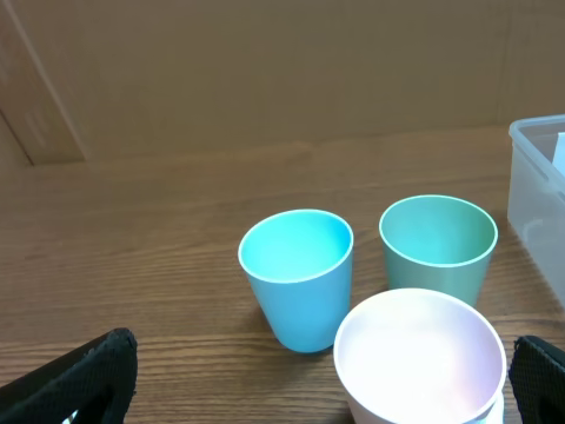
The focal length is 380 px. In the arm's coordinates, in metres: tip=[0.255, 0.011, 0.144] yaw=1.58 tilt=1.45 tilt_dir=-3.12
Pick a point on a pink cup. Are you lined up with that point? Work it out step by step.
Pink cup: at (418, 348)
Where the gripper would land if lowered vertically: below the picture
Offset right in the picture ≈ 0.044 m
Offset up in the picture ≈ 0.080 m
Picture right, in the arm's axes = (cos(yaw), sin(yaw)) = (cos(1.58), sin(1.58)) = (-0.009, 1.000)
Picture up, in the arm's axes = (-sin(yaw), cos(yaw)) = (-1.000, -0.009)
Move = offset right × picture right + offset up × picture up = 0.044 × (-0.009, 1.000) + 0.080 × (-1.000, -0.009) = (-0.080, 0.043) m
Goal = tip + move = (0.255, 0.011) + (-0.080, 0.043) = (0.175, 0.054) m
Distance to move = √((-0.080)² + 0.043²) = 0.091 m
Lined up (within 0.02 m)? 0.091 ≥ 0.02, so no
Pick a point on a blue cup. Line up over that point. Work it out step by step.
Blue cup: at (296, 246)
Where the gripper would land if lowered vertically: below the picture
Offset right in the picture ≈ -0.031 m
Offset up in the picture ≈ 0.168 m
Picture right, in the arm's axes = (cos(yaw), sin(yaw)) = (cos(1.58), sin(1.58)) = (-0.009, 1.000)
Picture up, in the arm's axes = (-sin(yaw), cos(yaw)) = (-1.000, -0.009)
Move = offset right × picture right + offset up × picture up = -0.031 × (-0.009, 1.000) + 0.168 × (-1.000, -0.009) = (-0.168, -0.033) m
Goal = tip + move = (0.255, 0.011) + (-0.168, -0.033) = (0.087, -0.022) m
Distance to move = √((-0.168)² + (-0.033)²) = 0.171 m
Lined up before moving (within 0.02 m)? 0.171 ≥ 0.02, so no
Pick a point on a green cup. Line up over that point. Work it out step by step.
Green cup: at (439, 233)
Where the gripper would land if lowered vertically: below the picture
Offset right in the picture ≈ 0.079 m
Offset up in the picture ≈ 0.176 m
Picture right, in the arm's axes = (cos(yaw), sin(yaw)) = (cos(1.58), sin(1.58)) = (-0.009, 1.000)
Picture up, in the arm's axes = (-sin(yaw), cos(yaw)) = (-1.000, -0.009)
Move = offset right × picture right + offset up × picture up = 0.079 × (-0.009, 1.000) + 0.176 × (-1.000, -0.009) = (-0.177, 0.077) m
Goal = tip + move = (0.255, 0.011) + (-0.177, 0.077) = (0.078, 0.088) m
Distance to move = √((-0.177)² + 0.077²) = 0.193 m
Lined up before moving (within 0.02 m)? 0.193 ≥ 0.02, so no
